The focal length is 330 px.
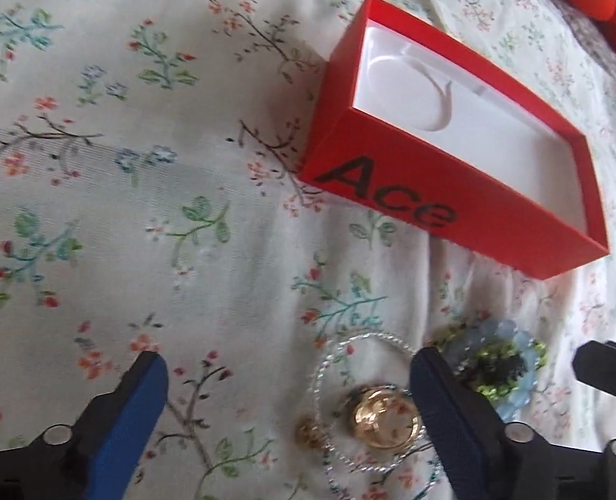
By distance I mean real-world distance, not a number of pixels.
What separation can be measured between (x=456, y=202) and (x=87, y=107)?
0.575 feet

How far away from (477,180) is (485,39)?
296mm

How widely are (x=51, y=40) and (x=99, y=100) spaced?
0.173 feet

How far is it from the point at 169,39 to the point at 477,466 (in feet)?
0.714

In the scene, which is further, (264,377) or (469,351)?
(469,351)

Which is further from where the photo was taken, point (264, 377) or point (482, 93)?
point (482, 93)

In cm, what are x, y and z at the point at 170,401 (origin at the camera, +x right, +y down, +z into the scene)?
(-5.0, 5.5, 12.8)

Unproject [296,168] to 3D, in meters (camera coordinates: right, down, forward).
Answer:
(-0.005, -0.039, 0.185)

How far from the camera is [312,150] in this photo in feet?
0.563

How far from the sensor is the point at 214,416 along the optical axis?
134 millimetres

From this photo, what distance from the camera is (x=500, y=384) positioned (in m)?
0.176

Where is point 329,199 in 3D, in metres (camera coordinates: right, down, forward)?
(0.010, -0.024, 0.188)

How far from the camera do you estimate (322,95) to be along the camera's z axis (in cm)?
19.4

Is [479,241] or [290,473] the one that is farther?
[479,241]

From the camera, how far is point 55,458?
0.194 feet

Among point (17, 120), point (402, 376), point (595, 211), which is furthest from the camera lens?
point (595, 211)

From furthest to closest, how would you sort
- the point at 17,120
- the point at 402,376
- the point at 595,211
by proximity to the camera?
the point at 595,211
the point at 402,376
the point at 17,120

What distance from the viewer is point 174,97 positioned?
16.5 cm

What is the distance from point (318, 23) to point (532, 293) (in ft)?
0.722

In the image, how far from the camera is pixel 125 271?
13.5 centimetres

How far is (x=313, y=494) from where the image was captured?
13.6 cm

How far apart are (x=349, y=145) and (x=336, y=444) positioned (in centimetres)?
12.4

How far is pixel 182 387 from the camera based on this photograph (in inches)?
5.21
